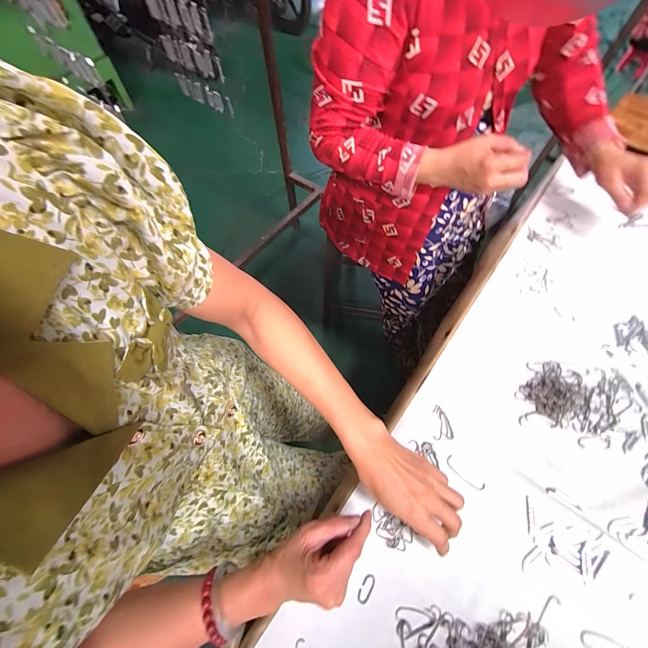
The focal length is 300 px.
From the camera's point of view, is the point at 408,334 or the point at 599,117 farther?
the point at 408,334

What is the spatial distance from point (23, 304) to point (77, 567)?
0.17 metres

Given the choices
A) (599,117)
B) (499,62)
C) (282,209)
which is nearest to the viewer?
(499,62)

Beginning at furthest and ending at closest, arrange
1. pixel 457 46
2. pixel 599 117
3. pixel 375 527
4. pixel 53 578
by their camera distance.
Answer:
pixel 599 117
pixel 457 46
pixel 375 527
pixel 53 578

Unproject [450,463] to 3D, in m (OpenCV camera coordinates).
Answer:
(0.168, 0.186, 0.401)

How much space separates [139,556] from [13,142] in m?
0.30

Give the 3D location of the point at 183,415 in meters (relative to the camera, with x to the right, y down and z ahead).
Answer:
(-0.146, 0.095, 0.312)

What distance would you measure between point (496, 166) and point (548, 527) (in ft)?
1.53

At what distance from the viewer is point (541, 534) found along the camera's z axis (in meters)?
0.37

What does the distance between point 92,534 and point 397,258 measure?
0.69 m

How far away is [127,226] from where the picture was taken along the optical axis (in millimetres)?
214

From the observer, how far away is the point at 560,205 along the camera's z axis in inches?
24.05

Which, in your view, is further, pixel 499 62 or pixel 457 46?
pixel 499 62

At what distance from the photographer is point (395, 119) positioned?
0.50 m

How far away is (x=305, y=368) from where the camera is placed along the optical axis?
13.58 inches

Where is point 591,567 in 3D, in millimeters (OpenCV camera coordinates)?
(313, 285, 351)

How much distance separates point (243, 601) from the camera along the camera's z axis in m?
0.30

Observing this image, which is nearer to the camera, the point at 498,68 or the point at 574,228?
the point at 498,68

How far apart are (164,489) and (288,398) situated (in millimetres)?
374

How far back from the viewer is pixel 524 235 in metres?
0.58

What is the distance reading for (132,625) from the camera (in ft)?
0.94

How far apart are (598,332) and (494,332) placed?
0.17m

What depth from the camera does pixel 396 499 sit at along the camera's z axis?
30.9cm
